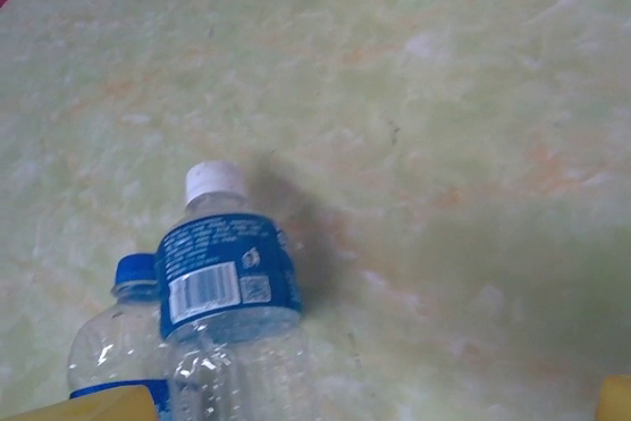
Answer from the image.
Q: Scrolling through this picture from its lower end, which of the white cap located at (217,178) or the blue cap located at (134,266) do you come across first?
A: the blue cap
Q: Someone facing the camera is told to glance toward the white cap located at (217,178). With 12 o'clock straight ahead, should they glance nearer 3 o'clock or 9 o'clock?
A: 3 o'clock
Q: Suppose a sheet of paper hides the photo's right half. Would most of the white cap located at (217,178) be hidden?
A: no
